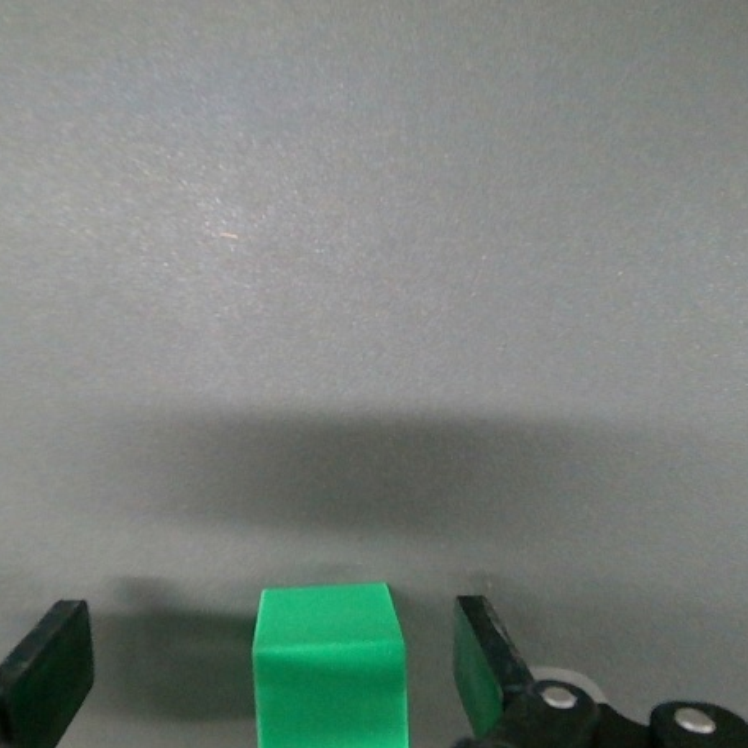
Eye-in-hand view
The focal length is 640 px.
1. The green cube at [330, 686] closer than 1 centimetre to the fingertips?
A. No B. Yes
A.
